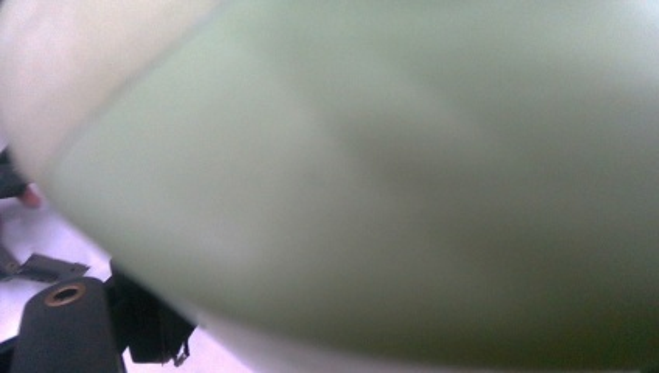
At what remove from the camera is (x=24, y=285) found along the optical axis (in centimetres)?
25.4

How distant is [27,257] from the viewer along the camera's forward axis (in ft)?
0.88
